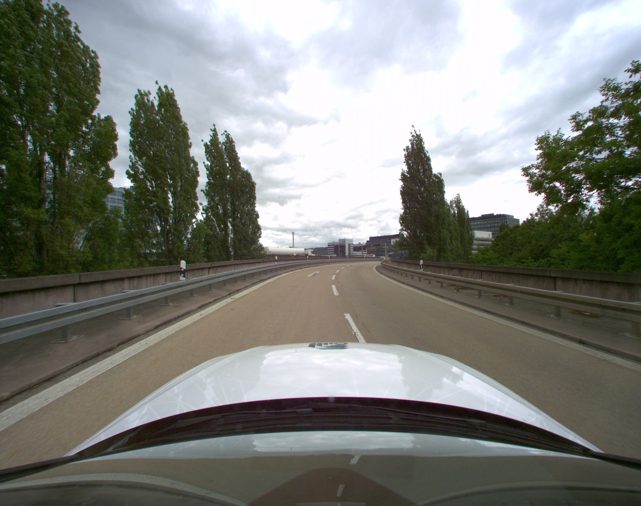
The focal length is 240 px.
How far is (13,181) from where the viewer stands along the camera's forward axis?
38.7 ft

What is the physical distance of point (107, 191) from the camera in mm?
16081

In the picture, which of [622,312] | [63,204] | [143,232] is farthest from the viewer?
[143,232]

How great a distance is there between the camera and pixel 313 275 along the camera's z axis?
17161 mm

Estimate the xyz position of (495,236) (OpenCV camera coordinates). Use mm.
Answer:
(40485, -3513, 56903)

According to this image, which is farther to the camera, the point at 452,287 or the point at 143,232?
the point at 143,232

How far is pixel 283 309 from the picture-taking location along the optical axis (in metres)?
6.71

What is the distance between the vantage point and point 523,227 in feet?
73.8

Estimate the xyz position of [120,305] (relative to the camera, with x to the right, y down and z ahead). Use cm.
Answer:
(-394, 104, 463)

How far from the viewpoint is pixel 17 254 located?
42.3 feet

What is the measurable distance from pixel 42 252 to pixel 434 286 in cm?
2164

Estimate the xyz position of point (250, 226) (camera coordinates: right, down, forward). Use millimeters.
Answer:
(-10274, -3337, 32995)

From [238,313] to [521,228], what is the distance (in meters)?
26.3

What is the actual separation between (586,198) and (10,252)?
27.3 meters

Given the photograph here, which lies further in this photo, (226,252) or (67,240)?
(226,252)

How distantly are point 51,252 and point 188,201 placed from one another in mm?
9971

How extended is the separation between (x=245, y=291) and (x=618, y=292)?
413 inches

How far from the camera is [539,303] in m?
6.81

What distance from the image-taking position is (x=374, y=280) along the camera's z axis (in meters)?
14.8

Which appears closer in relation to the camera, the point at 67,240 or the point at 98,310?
the point at 98,310

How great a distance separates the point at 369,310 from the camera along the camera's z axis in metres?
6.70

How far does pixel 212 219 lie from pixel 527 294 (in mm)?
30037

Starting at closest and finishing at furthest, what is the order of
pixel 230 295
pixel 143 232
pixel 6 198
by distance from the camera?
1. pixel 230 295
2. pixel 6 198
3. pixel 143 232
